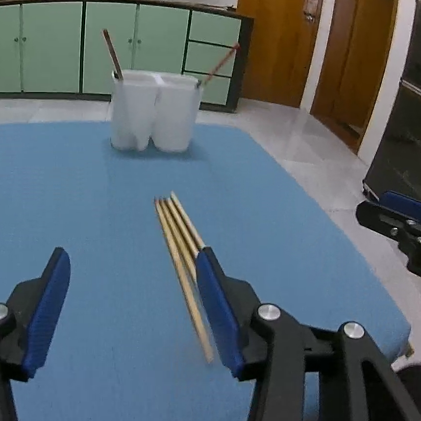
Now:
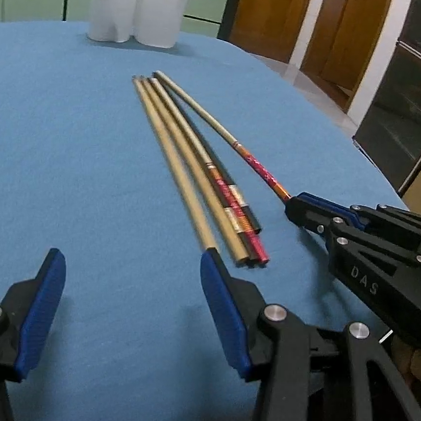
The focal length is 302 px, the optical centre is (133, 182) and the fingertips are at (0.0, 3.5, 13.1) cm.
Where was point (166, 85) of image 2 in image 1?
[182, 212]
